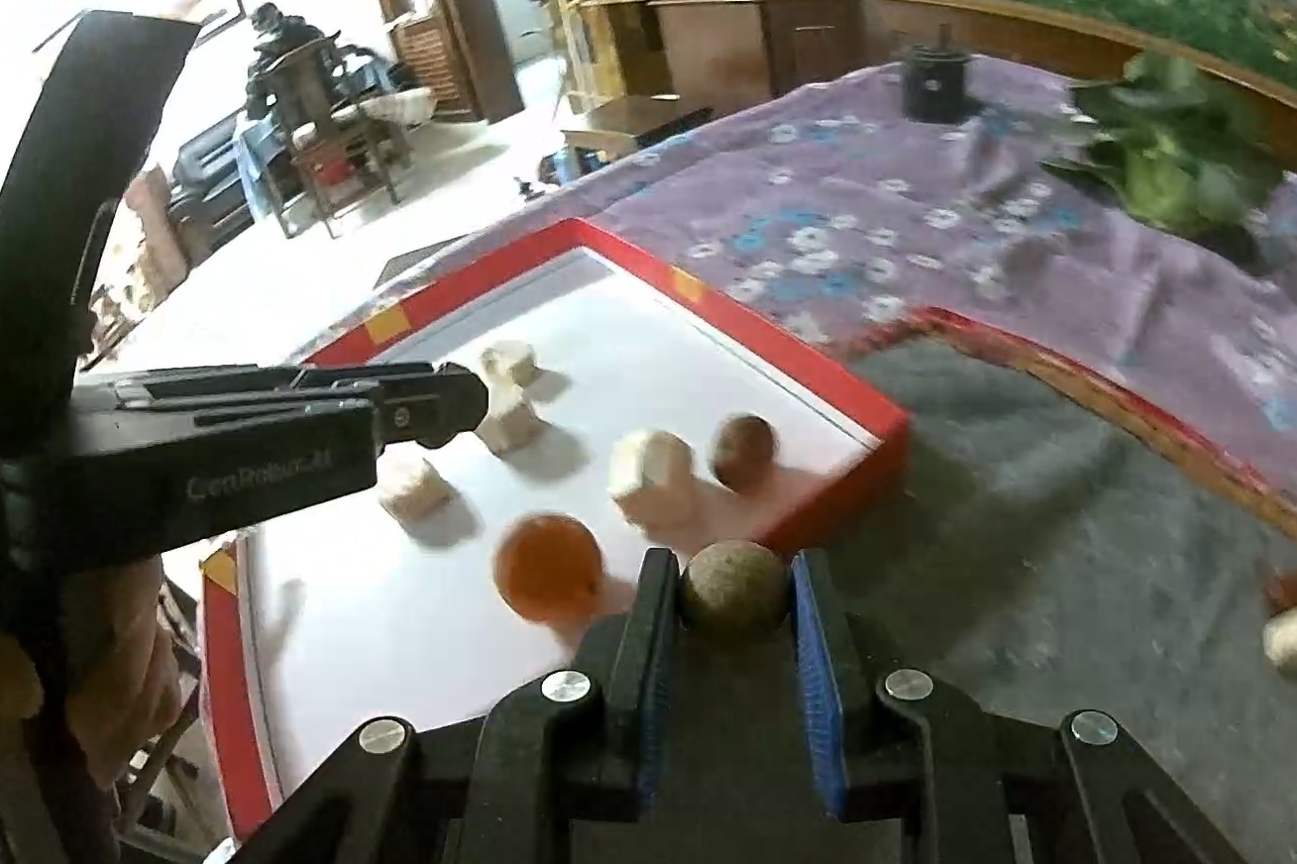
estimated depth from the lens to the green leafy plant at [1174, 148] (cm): 26.9
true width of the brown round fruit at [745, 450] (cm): 2.4
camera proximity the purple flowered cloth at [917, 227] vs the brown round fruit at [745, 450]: brown round fruit
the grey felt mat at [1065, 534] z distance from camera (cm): 18.7
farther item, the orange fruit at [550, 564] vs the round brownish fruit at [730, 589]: orange fruit
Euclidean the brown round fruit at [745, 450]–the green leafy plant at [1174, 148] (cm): 32.4
